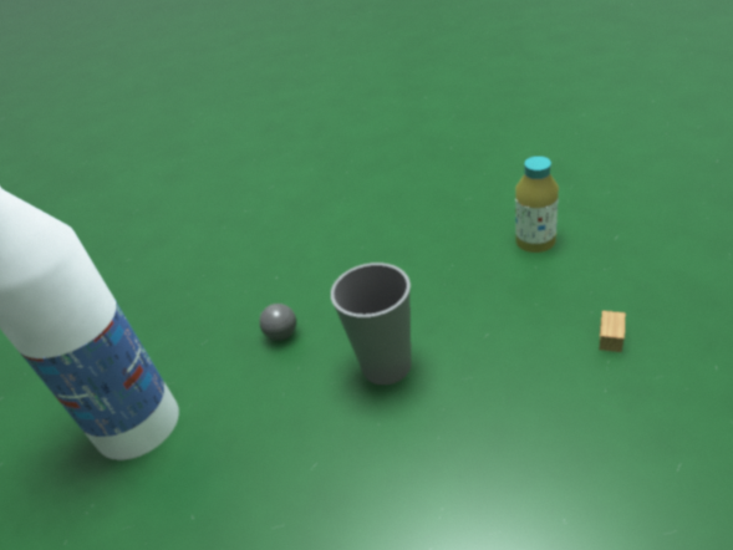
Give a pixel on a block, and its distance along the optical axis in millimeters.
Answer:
[611, 331], 630 millimeters

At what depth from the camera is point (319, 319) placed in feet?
2.470

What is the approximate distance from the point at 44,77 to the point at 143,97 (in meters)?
0.356

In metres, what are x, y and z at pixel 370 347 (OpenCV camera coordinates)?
(0.005, 0.073, 0.612)

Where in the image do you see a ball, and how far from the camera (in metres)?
(278, 321), 0.708 metres

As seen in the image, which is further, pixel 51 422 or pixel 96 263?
pixel 96 263

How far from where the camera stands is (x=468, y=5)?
1515mm

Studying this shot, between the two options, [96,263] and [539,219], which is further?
[96,263]

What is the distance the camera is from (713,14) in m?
1.264

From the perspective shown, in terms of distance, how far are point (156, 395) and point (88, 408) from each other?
0.209 ft

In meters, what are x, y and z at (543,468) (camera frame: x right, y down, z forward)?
(0.162, 0.178, 0.550)

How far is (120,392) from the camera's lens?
591 mm

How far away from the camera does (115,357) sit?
22.64 inches

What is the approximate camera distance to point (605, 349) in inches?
25.15

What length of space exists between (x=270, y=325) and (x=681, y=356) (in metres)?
0.445

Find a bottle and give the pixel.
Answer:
[536, 207]

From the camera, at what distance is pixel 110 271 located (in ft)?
2.946

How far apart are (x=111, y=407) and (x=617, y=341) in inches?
19.84

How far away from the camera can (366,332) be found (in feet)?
1.951
